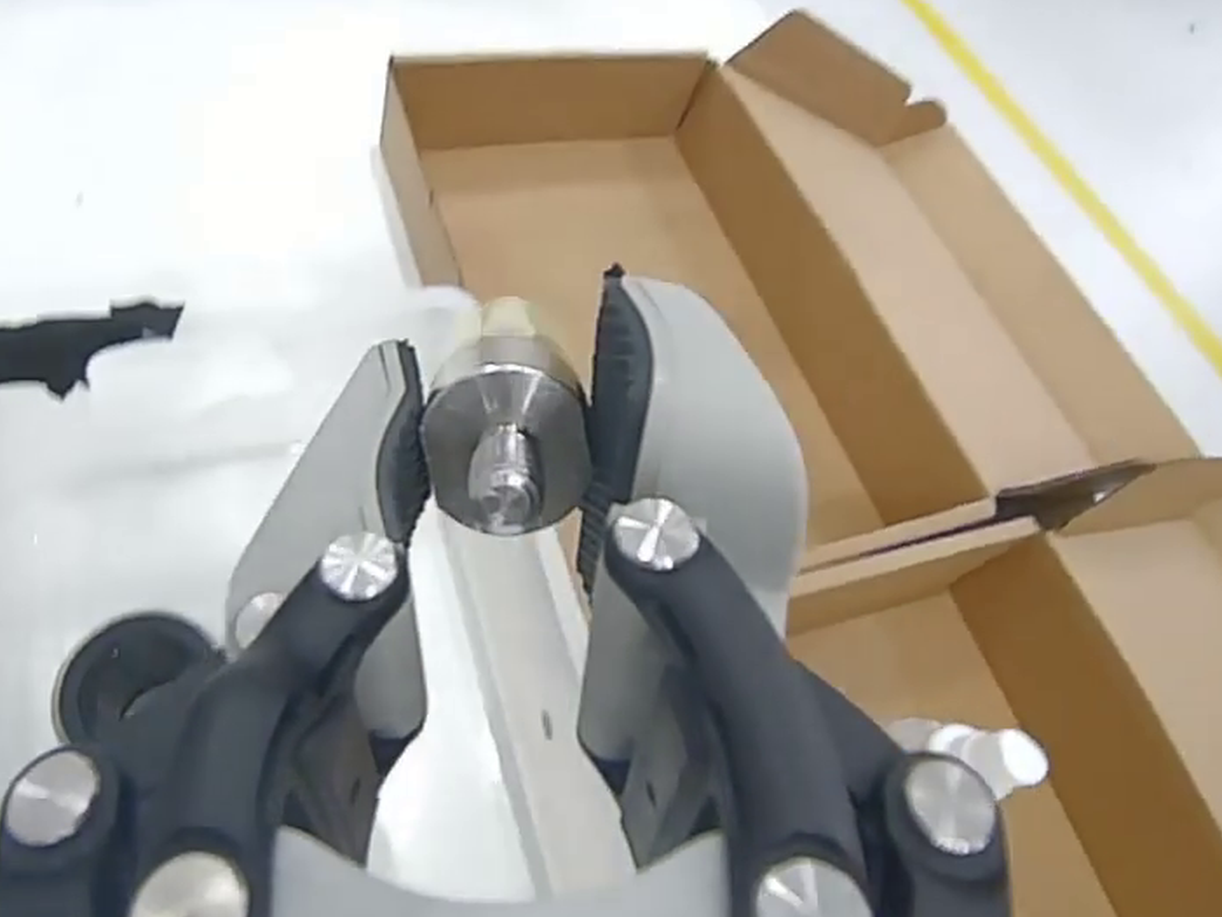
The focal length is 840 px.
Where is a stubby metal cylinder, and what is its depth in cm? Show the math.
Position in the image: (508, 415)
Edges: (423, 422), (584, 412)
Apparent size = √((584 - 423)² + (422 - 412)²) = 161 px
Physical size ≈ 2.2 cm
Distance = focal length · physical size / apparent size = 840 · 2.2 / 161 = 11.5 cm
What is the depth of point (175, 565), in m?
0.35
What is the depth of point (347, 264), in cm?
45.5
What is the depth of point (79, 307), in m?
0.41
